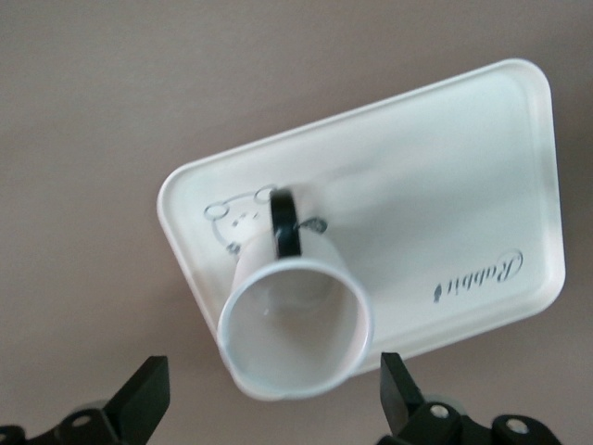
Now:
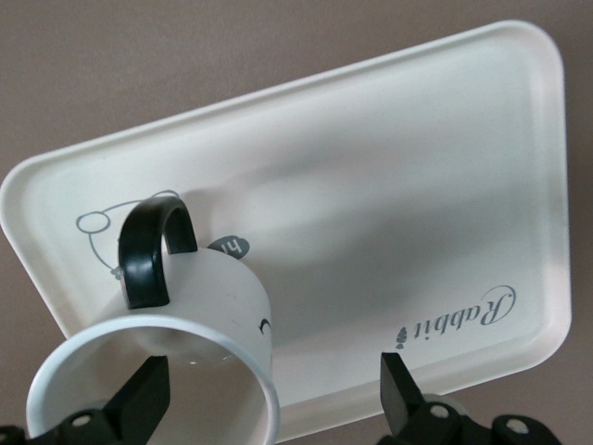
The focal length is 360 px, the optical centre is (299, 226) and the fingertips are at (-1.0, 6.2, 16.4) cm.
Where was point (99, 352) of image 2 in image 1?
[251, 295]
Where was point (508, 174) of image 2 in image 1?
[513, 165]
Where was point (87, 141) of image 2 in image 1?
[219, 153]
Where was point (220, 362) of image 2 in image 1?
[311, 310]
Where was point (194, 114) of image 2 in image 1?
[295, 131]
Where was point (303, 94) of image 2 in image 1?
[369, 114]
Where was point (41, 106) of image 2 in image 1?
[187, 129]
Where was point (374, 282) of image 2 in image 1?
[417, 250]
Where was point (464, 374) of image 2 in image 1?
[486, 320]
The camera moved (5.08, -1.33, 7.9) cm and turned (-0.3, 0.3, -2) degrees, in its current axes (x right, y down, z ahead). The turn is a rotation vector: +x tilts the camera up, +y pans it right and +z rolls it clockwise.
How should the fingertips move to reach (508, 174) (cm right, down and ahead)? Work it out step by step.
Match in image 1: (513, 165)
Lens distortion: small
Without the rotation = (513, 165) rotated by (0.3, -0.3, 2) degrees = (513, 171)
Parallax in x = 513 - 508 = 5 px, too small to triangulate
Estimated depth ≈ 21.2 cm
Right of the camera = (x - centre x) · depth / focal length = (508 - 299) · 21.2 / 360 = 12.3 cm
Down from the camera = (y - centre y) · depth / focal length = (174 - 226) · 21.2 / 360 = -3.1 cm
From the fingertips = (right, down, depth) - fingertips = (12.3, -3.1, 21.2) - (-1.0, 6.2, 16.4) = (13.3, -9.3, 4.8) cm
If I closed now, would that point be between the fingertips? no
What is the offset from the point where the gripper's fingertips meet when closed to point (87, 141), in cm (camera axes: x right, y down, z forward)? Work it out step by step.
Match in image 1: (219, 153)
Lens distortion: small
Without the rotation = (219, 153) rotated by (0.3, -0.3, 2) degrees = (220, 148)
Parallax in x = 220 - 87 = 133 px
Pixels from centre = 220 - 299 = -79 px
Depth = (focal length · move right - pixels from centre · move ahead) / parallax = (360 · 5.08 - (-79) · 7.9) / 133 = (1828.8 - (-624.1)) / 133 = 2452.9 / 133 = 18.4 cm
Right of the camera ≈ -11.0 cm
Down from the camera ≈ -4.4 cm
From the fingertips = (right, down, depth) - fingertips = (-11.0, -4.4, 18.4) - (-1.0, 6.2, 16.4) = (-10.0, -10.6, 2.0) cm
If I closed now, would that point be between the fingertips? no
